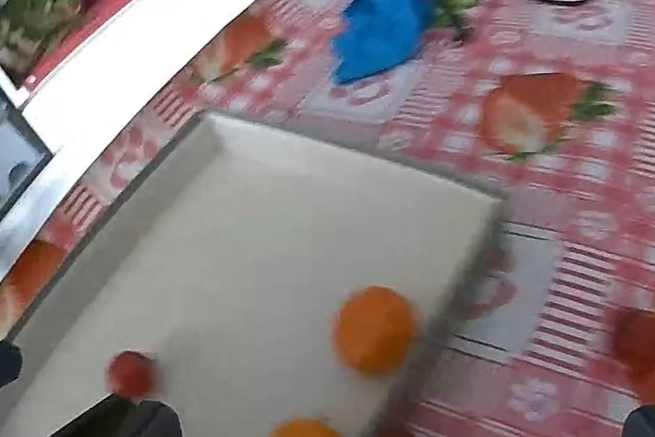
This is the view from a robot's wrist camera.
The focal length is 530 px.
Q1. How wide is the smooth round orange at <375, 323> from the gripper's point of view? Report lengths in centimeters.
A1. 3.2 centimetres

Q2. how far between the smooth round orange at <375, 323> and the red fruit at <132, 373>
Report lengths in centimeters.
A2. 12.4 centimetres

Q3. Work out how far the smooth round orange at <375, 323> is from the camera's viewpoint. Report lengths in centimeters.
A3. 20.5 centimetres

